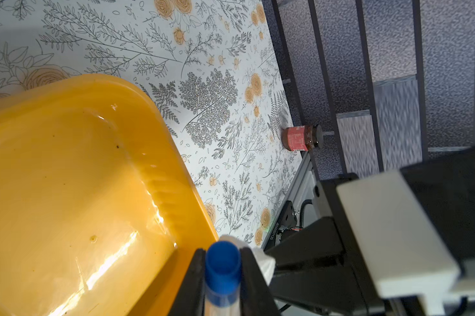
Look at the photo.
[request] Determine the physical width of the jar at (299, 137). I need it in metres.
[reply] Around 0.053 metres, I'd say.
